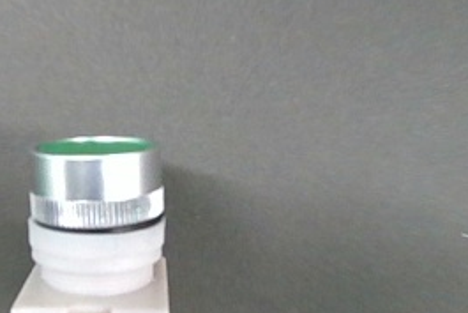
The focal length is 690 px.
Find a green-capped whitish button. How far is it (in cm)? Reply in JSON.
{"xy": [96, 183], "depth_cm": 13.5}
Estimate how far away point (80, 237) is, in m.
0.135
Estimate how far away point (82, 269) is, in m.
0.136
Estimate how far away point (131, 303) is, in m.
0.136
